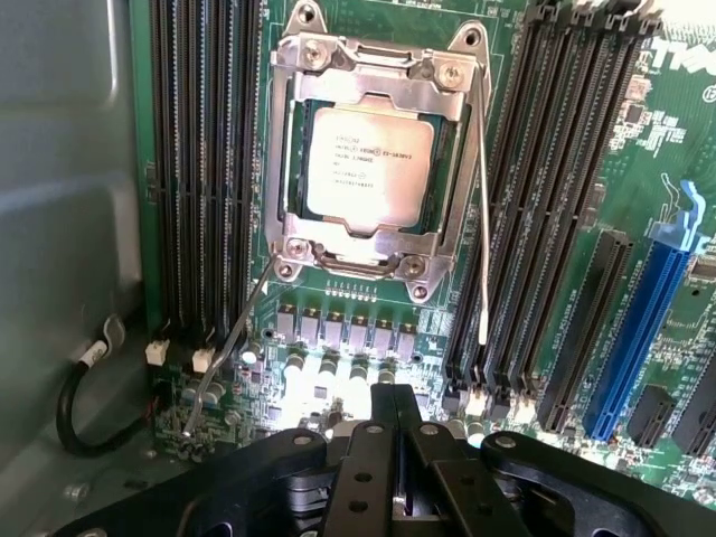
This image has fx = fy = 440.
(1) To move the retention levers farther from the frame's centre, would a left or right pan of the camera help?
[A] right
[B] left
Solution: B
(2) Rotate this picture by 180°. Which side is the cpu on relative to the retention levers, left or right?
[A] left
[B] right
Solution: B
